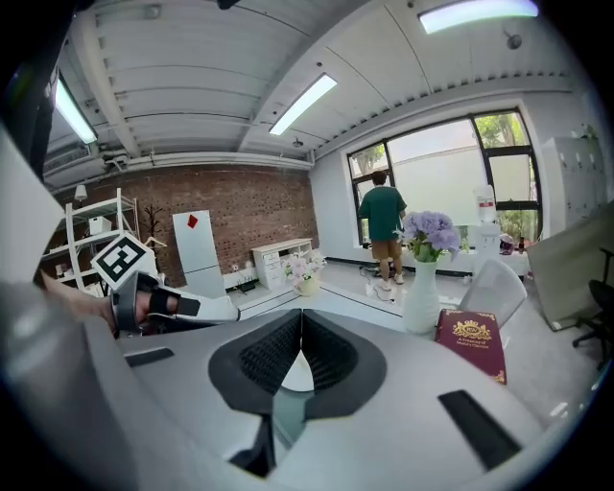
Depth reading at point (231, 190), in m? 2.68
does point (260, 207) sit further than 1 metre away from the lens Yes
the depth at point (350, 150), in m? 2.87
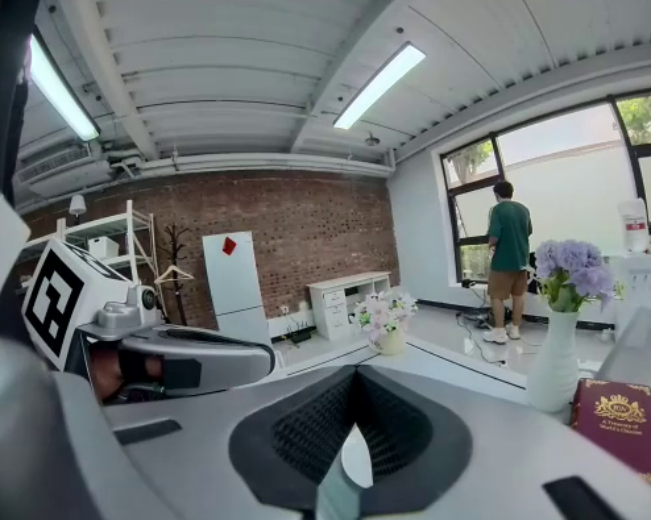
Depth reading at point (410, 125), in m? 2.52
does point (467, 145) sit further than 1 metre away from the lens Yes
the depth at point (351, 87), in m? 1.82
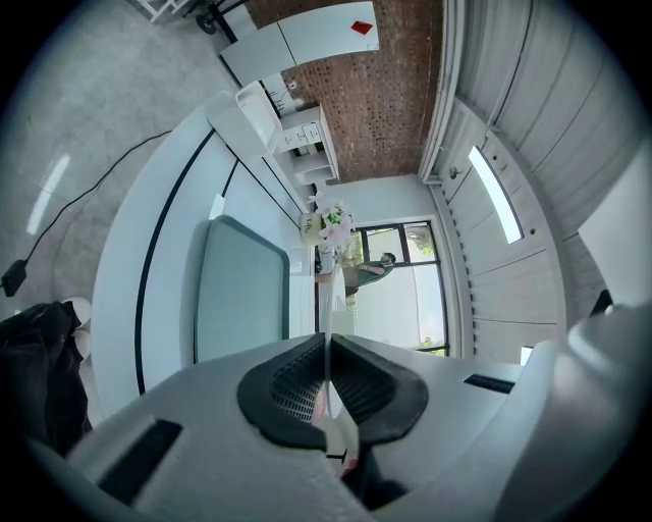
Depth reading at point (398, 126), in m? 2.05
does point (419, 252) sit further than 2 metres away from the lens Yes
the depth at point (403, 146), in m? 2.42
